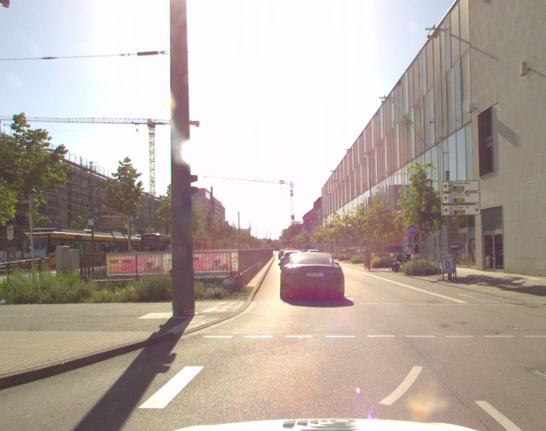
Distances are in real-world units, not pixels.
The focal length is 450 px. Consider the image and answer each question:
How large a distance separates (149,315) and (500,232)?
1987 centimetres

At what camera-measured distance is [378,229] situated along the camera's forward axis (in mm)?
34769

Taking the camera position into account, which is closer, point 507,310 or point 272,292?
point 507,310

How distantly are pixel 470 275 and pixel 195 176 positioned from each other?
17527 mm

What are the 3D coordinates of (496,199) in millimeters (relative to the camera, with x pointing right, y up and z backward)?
(12187, 827, -23508)

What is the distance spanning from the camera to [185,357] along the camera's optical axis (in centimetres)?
627

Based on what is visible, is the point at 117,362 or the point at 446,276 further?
the point at 446,276

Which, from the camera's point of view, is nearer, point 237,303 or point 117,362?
point 117,362

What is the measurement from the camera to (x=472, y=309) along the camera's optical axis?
11.0m

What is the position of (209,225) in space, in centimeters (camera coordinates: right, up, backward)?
(-749, -136, -5578)

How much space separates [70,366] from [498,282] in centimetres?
1754

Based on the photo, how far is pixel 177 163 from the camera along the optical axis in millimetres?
10192

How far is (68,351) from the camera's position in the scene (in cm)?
640

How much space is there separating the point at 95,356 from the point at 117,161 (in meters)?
21.5

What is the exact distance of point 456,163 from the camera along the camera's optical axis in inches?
1159

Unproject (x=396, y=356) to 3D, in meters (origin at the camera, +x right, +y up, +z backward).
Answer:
(1.74, -1.95, -6.04)

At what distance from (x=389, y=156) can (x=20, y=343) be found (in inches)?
1780

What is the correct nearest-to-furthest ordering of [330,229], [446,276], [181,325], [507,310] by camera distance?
1. [181,325]
2. [507,310]
3. [446,276]
4. [330,229]

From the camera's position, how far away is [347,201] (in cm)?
7793

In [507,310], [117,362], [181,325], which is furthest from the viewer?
[507,310]

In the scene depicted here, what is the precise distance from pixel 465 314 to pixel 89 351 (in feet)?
26.3

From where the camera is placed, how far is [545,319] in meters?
9.23

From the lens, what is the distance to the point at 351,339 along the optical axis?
7197mm
